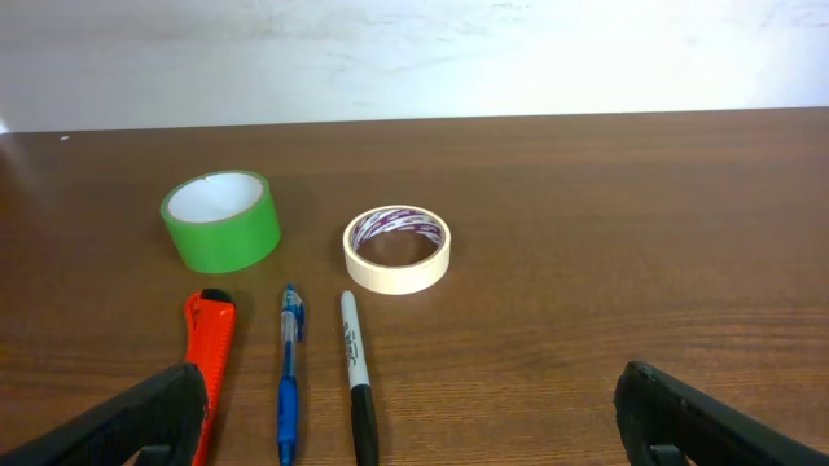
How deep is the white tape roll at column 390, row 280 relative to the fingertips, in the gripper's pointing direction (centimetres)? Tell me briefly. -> Looks like 20.5 centimetres.
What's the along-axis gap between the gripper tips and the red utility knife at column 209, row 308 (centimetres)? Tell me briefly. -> Something like 17.8 centimetres.
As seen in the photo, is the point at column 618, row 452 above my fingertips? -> No.
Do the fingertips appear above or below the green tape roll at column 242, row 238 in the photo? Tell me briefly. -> In the photo, the fingertips are below the green tape roll at column 242, row 238.
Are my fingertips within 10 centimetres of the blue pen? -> no
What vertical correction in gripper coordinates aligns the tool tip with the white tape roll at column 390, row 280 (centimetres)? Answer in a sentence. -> The gripper should go 10.2 centimetres down.
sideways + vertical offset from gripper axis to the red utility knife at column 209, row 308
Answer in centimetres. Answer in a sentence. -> Move 14.9 centimetres left and 11.0 centimetres down.
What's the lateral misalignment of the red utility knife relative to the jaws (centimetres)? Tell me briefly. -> Something like 14.9 centimetres left.
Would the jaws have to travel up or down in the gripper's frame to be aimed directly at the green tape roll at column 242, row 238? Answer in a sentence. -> It's down.
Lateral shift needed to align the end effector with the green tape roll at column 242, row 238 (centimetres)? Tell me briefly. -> Close to 14.0 centimetres left.
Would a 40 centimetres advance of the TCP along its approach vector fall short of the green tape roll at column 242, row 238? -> no
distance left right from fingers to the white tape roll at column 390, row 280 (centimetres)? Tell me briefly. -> Around 1.9 centimetres left.
